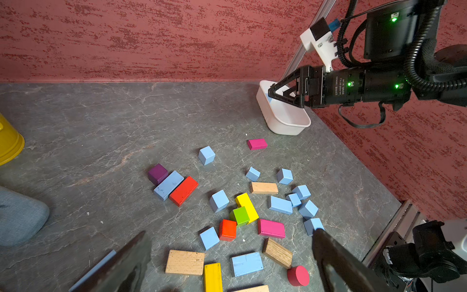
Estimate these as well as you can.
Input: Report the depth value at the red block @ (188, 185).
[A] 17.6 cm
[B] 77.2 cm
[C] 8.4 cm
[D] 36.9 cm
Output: [D]
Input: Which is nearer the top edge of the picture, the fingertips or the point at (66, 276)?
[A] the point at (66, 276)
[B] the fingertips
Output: [B]
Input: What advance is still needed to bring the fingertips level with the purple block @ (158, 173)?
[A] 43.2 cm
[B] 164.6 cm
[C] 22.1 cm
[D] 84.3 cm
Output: [C]
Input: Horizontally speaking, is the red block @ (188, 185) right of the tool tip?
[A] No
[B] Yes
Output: [A]
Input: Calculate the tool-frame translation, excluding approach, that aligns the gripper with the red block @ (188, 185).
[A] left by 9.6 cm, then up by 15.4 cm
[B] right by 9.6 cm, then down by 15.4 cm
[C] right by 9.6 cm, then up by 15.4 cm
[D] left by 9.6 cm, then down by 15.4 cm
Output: [D]
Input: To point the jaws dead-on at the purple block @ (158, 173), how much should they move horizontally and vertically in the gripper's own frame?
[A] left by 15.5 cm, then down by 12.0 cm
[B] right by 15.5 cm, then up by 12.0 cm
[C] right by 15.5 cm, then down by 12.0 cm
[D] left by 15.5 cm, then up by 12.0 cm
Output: [A]
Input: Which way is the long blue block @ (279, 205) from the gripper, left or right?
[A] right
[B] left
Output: [A]
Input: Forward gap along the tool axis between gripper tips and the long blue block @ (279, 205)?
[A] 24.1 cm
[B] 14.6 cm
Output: [A]
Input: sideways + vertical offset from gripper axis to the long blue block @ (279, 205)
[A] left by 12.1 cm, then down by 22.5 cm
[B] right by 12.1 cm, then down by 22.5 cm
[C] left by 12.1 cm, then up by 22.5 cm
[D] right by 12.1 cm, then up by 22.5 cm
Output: [B]
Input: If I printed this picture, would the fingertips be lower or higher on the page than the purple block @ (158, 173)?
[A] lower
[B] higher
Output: [A]
